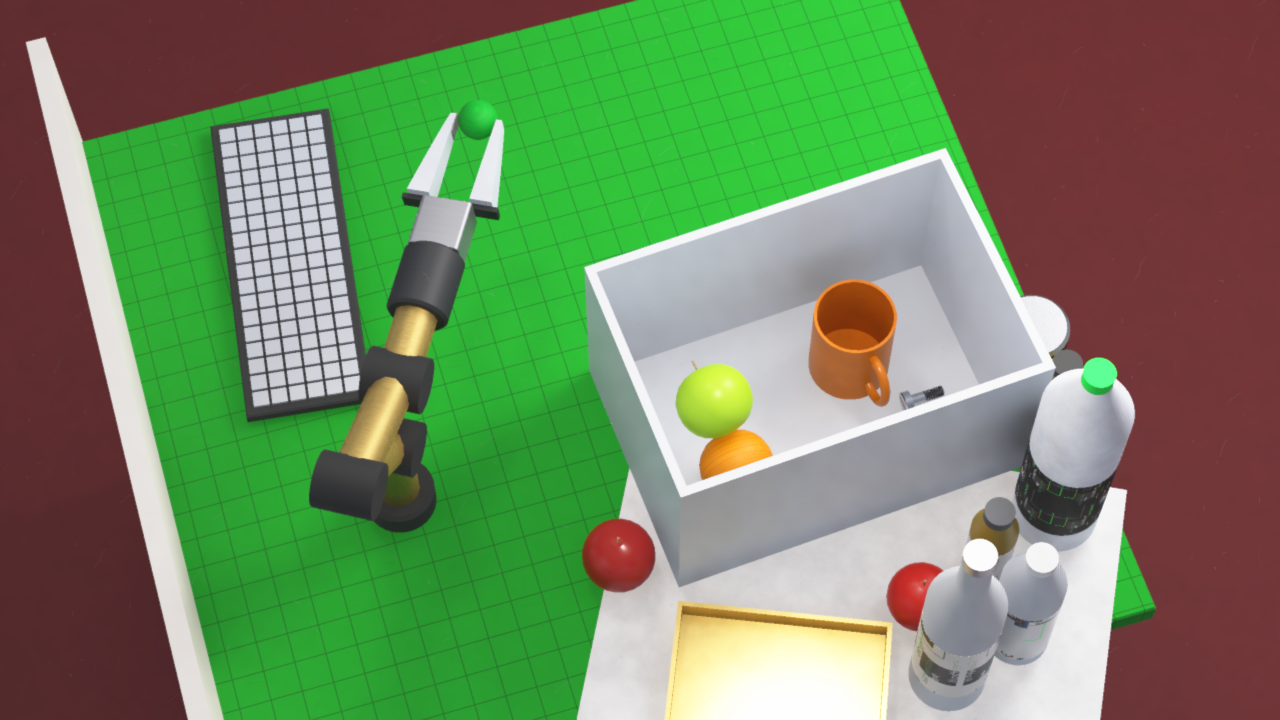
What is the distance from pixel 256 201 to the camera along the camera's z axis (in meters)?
2.852

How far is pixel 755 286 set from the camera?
272.9 cm

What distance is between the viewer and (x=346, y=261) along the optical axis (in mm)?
2821

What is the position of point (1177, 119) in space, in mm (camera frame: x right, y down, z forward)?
(785, -351, 3899)

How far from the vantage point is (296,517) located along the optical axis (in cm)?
270.2

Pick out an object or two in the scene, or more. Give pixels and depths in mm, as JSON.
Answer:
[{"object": "mug", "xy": [853, 341], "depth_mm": 2782}, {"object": "bolt", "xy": [919, 397], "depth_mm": 2738}]

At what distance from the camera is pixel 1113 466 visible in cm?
252.9

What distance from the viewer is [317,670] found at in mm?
2627

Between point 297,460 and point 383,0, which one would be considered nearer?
point 297,460

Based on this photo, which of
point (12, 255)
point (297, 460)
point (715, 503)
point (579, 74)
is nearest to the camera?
point (715, 503)

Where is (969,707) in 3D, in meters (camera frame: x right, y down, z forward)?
(0.322, 0.339, 2.606)

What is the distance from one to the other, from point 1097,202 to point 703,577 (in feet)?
4.543

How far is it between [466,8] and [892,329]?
1499 mm

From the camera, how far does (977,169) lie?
3861 mm

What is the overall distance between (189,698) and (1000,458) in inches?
33.06

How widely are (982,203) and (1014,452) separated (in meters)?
0.320

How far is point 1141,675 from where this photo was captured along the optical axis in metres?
3.507

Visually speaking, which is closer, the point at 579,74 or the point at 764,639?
the point at 764,639
